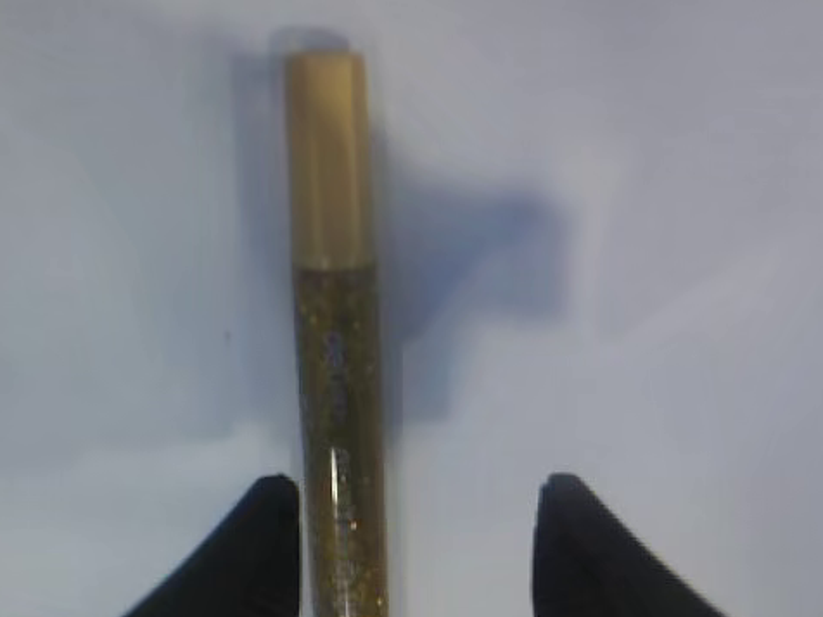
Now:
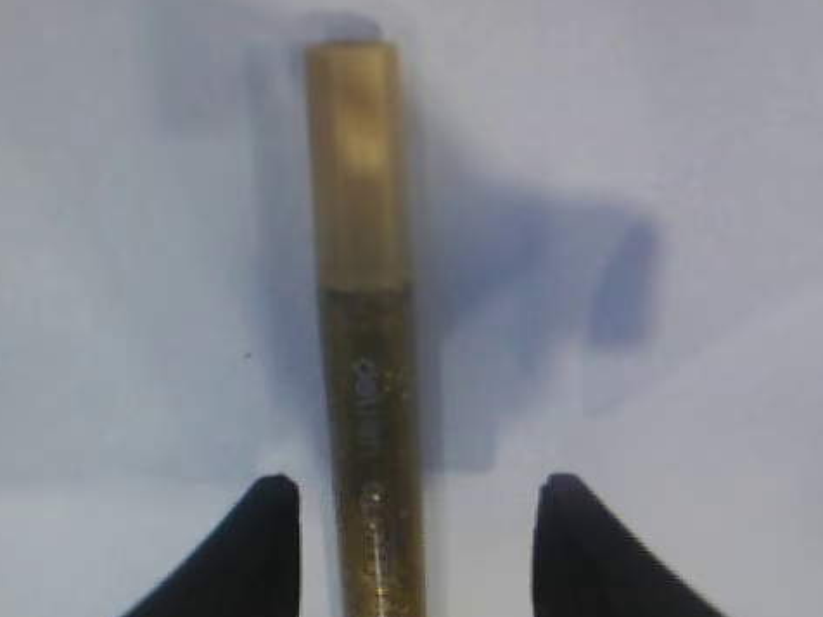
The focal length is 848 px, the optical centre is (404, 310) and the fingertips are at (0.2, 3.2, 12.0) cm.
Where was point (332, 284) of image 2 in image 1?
[306, 264]
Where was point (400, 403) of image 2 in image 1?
[365, 374]
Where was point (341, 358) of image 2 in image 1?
[312, 332]
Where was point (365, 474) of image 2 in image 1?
[333, 441]
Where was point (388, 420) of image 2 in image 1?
[354, 390]
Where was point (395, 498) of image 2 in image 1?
[359, 466]
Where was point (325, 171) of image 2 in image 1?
[301, 166]
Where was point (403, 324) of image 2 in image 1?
[368, 300]
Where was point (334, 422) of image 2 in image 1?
[305, 393]
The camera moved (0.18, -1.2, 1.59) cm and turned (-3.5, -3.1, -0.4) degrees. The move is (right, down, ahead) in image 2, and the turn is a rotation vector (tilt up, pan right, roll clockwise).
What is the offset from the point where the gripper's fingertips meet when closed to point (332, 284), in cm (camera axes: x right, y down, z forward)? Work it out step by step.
Same point in image 1: (306, 264)
Lens distortion: small
With the camera's turn undone = (306, 264) rotated by (3.5, 3.1, 0.4) degrees = (352, 212)
Disparity in y = 212 - 284 = -72 px
Pixels from centre = 212 - 310 = -98 px
Depth = (focal length · move down - pixels from centre · move ahead) / disparity = (848 · (-1.2) - (-98) · 1.59) / (-72) = (-1017.6 - (-155.82)) / (-72) = -861.78 / (-72) = 12.0 cm
Right of the camera = (x - centre x) · depth / focal length = (332 - 404) · 12.0 / 848 = -1.0 cm
Down from the camera = (y - centre y) · depth / focal length = (284 - 310) · 12.0 / 848 = -0.4 cm
From the fingertips = (right, down, depth) - fingertips = (-1.0, -0.4, 12.0) - (0.2, 3.2, 12.0) = (-1.2, -3.6, 0.0) cm
Is that point where the fingertips would close? no
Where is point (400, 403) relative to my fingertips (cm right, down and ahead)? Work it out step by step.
Same point in image 1: (365, 374)
Lens distortion: small
With the camera's turn undone = (365, 374) rotated by (3.5, 3.1, 0.4) degrees = (411, 322)
Disparity in y = 322 - 403 = -81 px
Pixels from centre = 322 - 310 = 12 px
Depth = (focal length · move down - pixels from centre · move ahead) / disparity = (848 · (-1.2) - 12 · 1.59) / (-81) = (-1017.6 - 19.08) / (-81) = -1036.68 / (-81) = 12.8 cm
Right of the camera = (x - centre x) · depth / focal length = (400 - 404) · 12.8 / 848 = -0.1 cm
Down from the camera = (y - centre y) · depth / focal length = (403 - 310) · 12.8 / 848 = 1.4 cm
From the fingertips = (right, down, depth) - fingertips = (-0.1, 1.4, 12.8) - (0.2, 3.2, 12.0) = (-0.3, -1.8, 0.8) cm
Is that point where the fingertips would close? maybe
